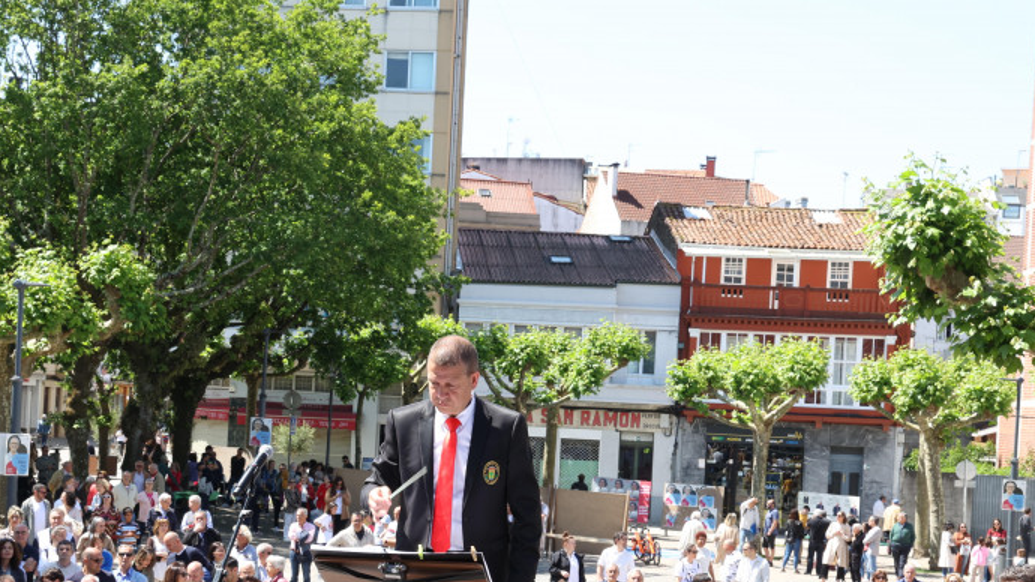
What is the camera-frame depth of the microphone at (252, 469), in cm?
838.3
